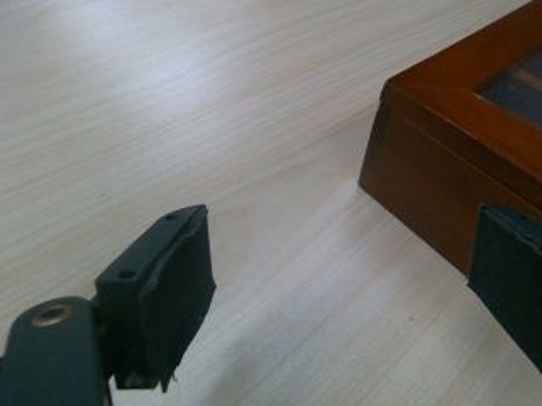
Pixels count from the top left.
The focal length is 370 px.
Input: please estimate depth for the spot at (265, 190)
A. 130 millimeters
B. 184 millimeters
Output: B
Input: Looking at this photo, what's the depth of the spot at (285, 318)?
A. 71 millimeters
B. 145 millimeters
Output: B
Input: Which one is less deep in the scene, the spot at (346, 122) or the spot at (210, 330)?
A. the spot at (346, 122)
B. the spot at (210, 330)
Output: B
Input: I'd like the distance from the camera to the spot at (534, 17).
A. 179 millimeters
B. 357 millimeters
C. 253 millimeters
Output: A
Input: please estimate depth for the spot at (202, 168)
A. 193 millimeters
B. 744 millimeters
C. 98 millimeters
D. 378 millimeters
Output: A
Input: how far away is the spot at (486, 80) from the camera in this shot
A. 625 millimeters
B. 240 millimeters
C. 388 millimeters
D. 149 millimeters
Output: D
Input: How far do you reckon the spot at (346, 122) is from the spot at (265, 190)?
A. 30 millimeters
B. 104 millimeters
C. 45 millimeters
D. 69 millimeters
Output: D
